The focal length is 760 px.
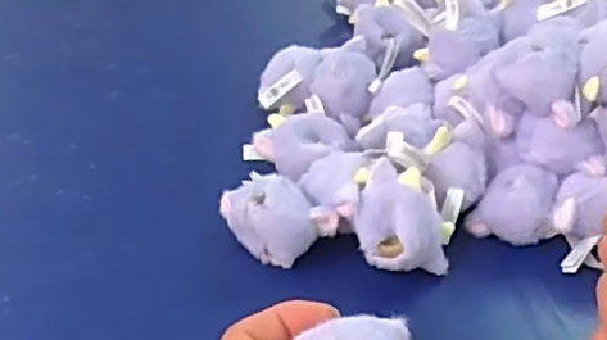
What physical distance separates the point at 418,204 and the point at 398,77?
13.7cm

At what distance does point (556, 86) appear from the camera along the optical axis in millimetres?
467

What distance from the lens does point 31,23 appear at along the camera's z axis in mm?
714

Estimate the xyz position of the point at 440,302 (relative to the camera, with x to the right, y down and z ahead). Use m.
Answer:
(0.084, 0.081, 0.456)

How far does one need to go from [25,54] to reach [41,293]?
0.29 m

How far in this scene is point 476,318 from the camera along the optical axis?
0.45 metres

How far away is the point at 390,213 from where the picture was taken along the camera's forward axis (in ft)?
1.50

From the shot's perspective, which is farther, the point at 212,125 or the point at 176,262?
the point at 212,125

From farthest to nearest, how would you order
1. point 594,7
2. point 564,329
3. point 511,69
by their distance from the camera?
1. point 594,7
2. point 511,69
3. point 564,329

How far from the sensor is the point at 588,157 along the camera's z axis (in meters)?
0.47

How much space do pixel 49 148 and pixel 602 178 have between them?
376mm

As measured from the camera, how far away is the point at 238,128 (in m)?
0.57

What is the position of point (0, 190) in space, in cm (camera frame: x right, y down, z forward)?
(-19.9, 1.4, 51.3)

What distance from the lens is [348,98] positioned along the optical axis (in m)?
0.56

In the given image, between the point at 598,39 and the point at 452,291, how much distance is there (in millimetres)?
187

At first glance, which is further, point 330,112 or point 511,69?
point 330,112

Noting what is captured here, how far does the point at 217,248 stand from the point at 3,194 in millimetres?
149

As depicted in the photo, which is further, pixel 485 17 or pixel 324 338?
pixel 485 17

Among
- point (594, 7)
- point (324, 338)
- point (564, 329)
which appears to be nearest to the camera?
point (324, 338)

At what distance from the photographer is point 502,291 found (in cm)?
46.2

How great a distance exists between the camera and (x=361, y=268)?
46.8 centimetres

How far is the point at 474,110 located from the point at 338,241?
138mm

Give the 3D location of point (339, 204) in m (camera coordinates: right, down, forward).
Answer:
(0.022, 0.022, 0.469)
